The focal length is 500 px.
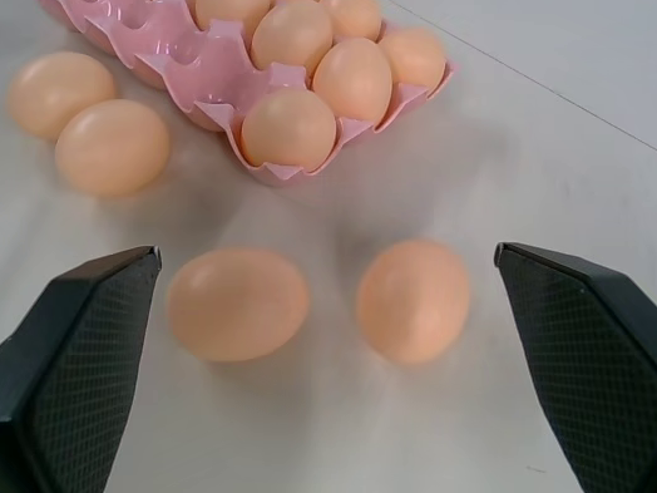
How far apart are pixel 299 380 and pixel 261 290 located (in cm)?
3.8

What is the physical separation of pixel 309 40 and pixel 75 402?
0.214 meters

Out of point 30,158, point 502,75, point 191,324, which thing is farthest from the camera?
point 502,75

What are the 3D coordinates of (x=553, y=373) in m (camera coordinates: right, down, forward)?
(0.037, 0.021, 0.084)

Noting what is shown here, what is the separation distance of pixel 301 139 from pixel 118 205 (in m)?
0.084

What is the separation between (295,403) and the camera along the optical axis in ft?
0.537

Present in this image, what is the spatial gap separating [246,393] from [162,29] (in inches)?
7.28

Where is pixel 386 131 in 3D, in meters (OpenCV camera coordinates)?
(0.030, -0.060, 0.259)

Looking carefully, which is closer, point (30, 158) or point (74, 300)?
point (74, 300)

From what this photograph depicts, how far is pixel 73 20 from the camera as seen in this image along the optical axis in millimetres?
249

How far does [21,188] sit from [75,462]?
18.4 centimetres

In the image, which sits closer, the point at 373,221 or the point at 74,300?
the point at 74,300

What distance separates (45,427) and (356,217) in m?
0.175

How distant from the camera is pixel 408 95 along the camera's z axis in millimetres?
242

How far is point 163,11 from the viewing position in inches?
9.57

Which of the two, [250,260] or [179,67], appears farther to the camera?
[179,67]

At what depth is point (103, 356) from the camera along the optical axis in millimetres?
71

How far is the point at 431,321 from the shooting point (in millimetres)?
155

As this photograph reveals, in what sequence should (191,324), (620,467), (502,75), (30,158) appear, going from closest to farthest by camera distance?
(620,467), (191,324), (30,158), (502,75)

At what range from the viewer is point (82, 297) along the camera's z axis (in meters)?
0.068

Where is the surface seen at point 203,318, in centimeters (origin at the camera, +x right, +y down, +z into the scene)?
(-3.7, 2.1, 14.5)

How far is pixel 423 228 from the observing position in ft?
0.721

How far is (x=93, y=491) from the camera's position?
0.225 ft
